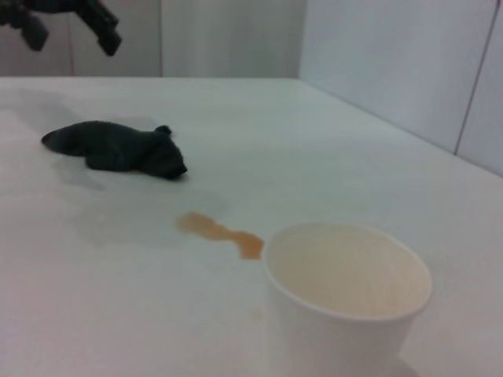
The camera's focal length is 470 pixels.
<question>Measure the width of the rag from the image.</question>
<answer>approximately 4.6 centimeters</answer>
